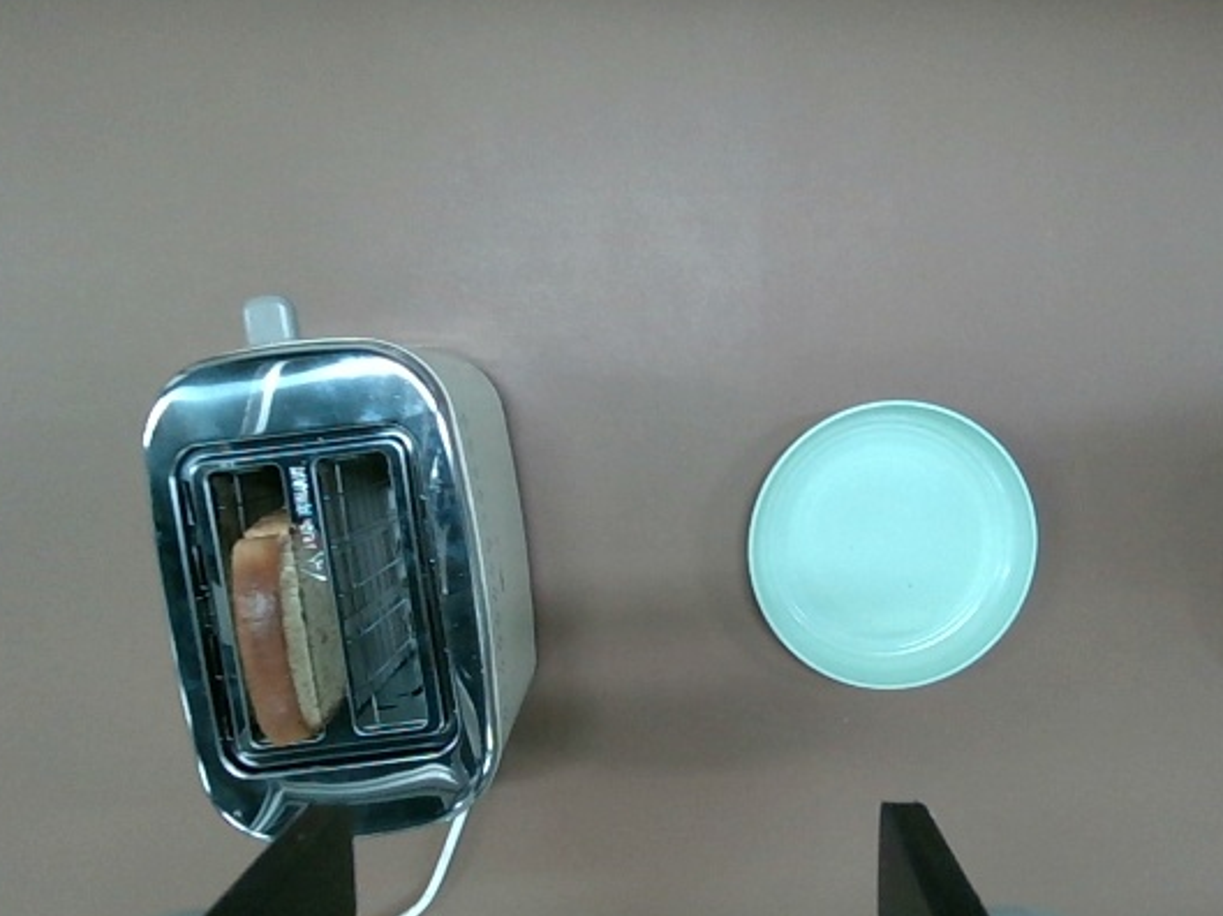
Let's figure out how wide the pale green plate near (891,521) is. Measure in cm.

19.8

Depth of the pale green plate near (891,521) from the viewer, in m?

0.624

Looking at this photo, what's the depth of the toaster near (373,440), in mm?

428

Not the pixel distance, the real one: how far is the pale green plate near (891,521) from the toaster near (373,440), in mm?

357

